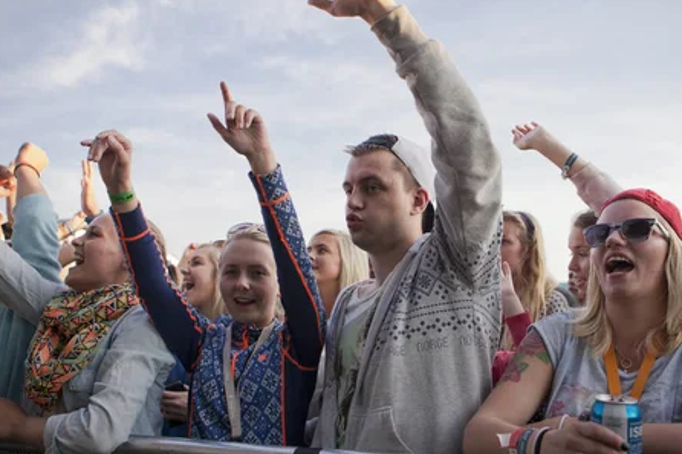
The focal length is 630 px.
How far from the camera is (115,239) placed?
3.27m

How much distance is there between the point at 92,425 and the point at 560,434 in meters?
1.61

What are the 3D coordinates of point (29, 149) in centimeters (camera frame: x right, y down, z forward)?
(-204, -52, 430)

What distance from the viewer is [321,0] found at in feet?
7.96

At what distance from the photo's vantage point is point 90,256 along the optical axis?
3.21 meters

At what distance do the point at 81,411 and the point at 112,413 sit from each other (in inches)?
4.1

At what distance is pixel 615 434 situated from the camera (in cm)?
152

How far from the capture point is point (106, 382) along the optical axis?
8.45ft

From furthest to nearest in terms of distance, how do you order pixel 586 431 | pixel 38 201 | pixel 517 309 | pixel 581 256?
pixel 581 256 → pixel 38 201 → pixel 517 309 → pixel 586 431

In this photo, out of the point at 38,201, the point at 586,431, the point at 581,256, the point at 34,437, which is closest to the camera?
the point at 586,431

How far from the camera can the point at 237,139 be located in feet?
8.36

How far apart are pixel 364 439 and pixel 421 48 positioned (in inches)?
53.7

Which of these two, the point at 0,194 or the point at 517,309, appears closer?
the point at 517,309

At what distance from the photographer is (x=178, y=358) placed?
2.97 m

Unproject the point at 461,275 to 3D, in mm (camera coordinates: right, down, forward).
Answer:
(449, 182, 2341)

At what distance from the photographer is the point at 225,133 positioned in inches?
102

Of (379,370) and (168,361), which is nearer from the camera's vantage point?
(379,370)

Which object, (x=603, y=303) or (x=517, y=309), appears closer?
(x=603, y=303)

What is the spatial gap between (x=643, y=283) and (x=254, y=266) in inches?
66.8

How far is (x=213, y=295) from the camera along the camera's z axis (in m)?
5.01

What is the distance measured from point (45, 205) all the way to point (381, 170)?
2.28 m

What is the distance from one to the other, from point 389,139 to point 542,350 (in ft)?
3.51

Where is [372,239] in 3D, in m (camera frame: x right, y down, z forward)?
(0.13, 0.05, 2.58)
